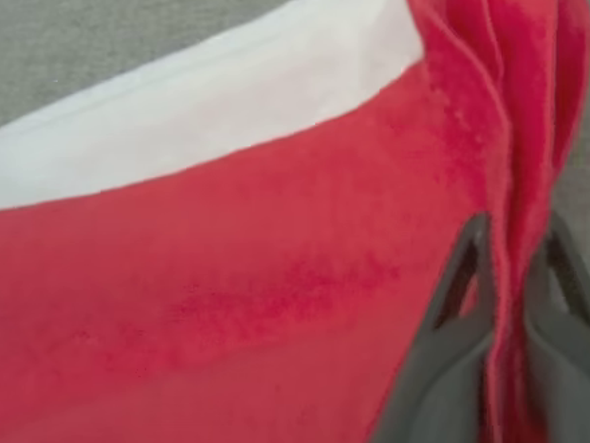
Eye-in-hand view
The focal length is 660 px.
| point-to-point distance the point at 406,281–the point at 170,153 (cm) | 6.3 |
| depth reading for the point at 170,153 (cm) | 15.1 |
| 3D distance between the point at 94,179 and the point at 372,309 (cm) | 7.5 |
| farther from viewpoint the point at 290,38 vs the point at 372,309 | point at 290,38 |
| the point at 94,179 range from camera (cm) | 16.0 |
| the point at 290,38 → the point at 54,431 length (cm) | 8.8 |
